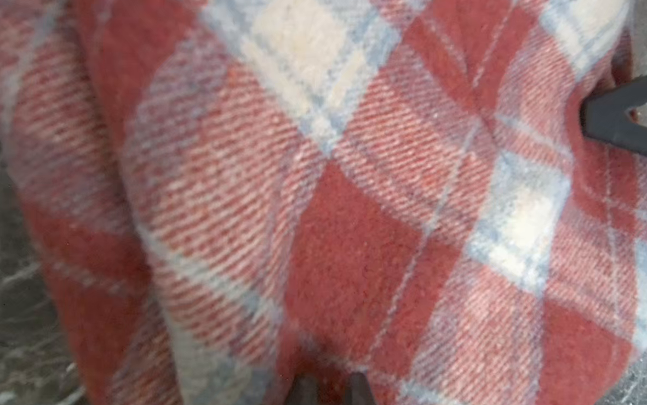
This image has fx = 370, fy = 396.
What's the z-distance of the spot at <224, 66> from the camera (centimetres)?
7.7
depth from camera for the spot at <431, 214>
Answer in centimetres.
10.6
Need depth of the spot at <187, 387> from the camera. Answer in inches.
3.2
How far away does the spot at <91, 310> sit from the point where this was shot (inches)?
3.3
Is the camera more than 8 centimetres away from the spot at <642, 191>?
yes
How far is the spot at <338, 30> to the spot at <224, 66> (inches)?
1.2
